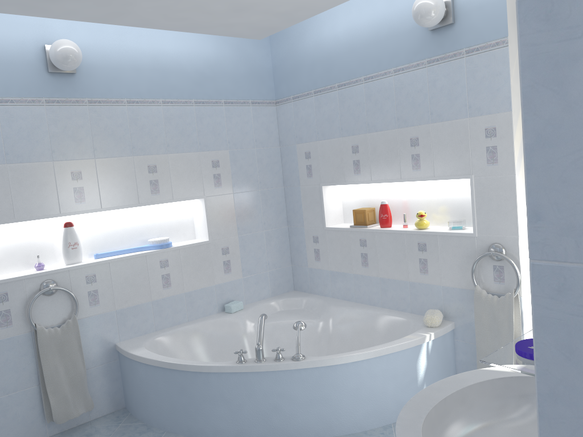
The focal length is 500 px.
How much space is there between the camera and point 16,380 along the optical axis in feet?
9.74

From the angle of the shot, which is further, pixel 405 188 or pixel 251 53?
pixel 251 53

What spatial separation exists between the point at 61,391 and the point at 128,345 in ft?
1.50

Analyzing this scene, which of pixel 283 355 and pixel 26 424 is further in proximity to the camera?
pixel 283 355

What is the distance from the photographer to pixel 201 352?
140 inches

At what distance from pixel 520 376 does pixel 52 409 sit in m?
2.69

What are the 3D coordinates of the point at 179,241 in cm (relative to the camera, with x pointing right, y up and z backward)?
(-85, -17, -383)

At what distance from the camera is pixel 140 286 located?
135 inches

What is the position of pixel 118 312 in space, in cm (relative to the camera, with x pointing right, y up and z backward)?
(-115, -62, -335)

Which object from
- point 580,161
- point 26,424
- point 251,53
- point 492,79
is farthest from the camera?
point 251,53

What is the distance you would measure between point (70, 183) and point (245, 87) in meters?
1.53

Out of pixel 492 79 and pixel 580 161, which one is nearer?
pixel 580 161

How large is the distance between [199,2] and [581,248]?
2517 millimetres

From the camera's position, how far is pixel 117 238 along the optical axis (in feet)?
11.6

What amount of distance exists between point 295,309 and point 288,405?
132 centimetres

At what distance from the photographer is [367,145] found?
345 centimetres

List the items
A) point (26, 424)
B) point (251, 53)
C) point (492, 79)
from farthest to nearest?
point (251, 53)
point (26, 424)
point (492, 79)

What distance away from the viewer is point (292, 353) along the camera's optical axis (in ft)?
12.1

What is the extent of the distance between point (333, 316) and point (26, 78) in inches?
98.6

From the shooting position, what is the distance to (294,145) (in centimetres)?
404

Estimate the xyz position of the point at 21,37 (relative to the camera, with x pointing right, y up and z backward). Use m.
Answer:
(-1.58, 1.06, -2.96)

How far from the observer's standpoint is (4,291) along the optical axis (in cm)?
292

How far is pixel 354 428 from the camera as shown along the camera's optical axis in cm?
278
